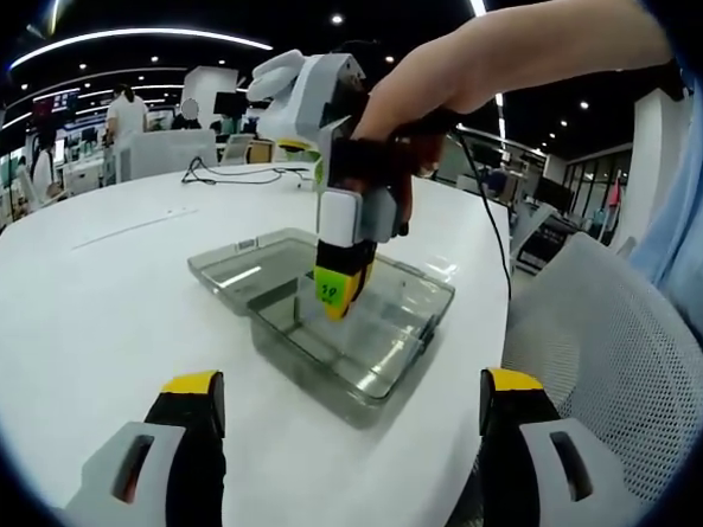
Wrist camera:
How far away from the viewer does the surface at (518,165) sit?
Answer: 434.0 centimeters.
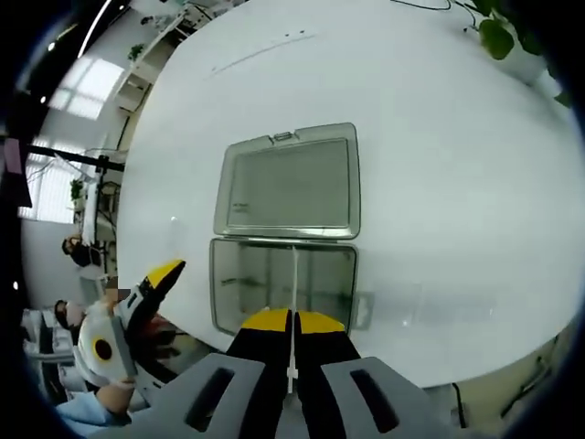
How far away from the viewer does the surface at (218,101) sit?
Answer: 29.7 centimeters.
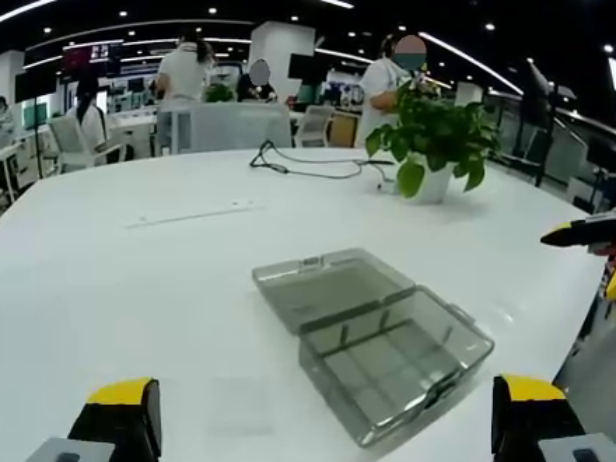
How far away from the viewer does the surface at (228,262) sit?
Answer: 40.6 centimeters.
